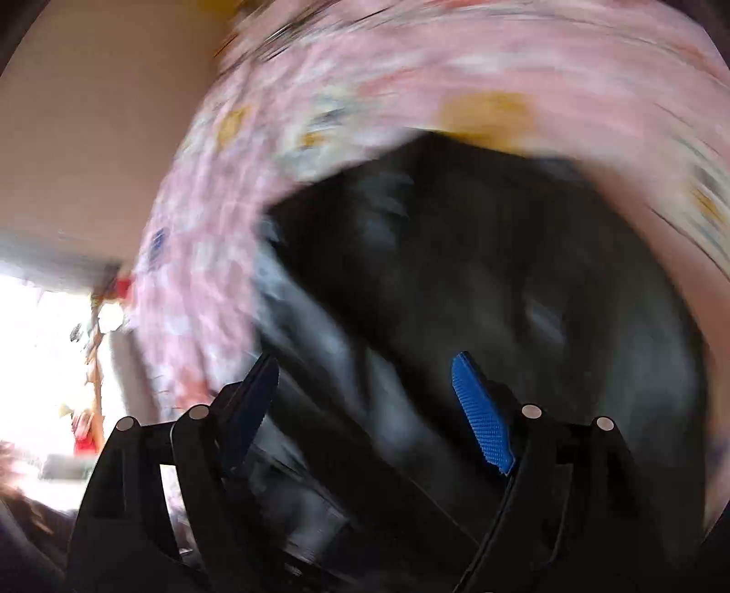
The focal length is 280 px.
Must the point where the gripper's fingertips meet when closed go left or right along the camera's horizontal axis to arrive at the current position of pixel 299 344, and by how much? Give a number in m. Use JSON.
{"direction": "left", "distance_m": 0.084}

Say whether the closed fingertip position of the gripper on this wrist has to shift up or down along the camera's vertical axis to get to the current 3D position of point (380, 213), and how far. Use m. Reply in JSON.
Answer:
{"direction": "up", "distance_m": 0.111}

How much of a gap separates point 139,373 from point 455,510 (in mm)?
829

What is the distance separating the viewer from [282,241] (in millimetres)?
347

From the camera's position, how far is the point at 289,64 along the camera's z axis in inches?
20.01

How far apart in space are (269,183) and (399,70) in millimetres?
290

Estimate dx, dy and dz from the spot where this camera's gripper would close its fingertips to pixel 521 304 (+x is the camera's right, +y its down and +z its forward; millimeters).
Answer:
(138, -16, 95)

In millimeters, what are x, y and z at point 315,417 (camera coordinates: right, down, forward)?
(-62, 166, 310)

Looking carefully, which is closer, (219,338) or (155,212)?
(219,338)

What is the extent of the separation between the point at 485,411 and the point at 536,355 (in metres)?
0.172

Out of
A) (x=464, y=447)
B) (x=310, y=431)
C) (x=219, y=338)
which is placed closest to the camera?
(x=464, y=447)

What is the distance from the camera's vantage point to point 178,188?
614 millimetres

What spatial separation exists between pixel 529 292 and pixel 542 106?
24.2 cm

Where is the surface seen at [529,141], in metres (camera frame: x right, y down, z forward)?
(0.188, -0.161, 0.255)

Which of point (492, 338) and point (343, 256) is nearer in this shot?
point (492, 338)

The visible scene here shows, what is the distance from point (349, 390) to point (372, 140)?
32.4 centimetres

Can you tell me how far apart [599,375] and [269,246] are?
398mm

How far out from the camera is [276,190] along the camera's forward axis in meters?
0.421

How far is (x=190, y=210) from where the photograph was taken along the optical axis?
546mm

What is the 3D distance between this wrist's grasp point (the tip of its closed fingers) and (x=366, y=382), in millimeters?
175

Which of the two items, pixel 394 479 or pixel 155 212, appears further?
pixel 155 212

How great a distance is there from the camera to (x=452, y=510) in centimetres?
21.6

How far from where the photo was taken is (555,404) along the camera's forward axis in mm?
191

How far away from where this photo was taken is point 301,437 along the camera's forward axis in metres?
0.310

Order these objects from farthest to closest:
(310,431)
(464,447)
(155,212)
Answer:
(155,212) → (310,431) → (464,447)

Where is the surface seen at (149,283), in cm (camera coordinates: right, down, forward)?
(-59.6, 0.5, 60.2)

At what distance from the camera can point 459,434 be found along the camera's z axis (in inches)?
9.22
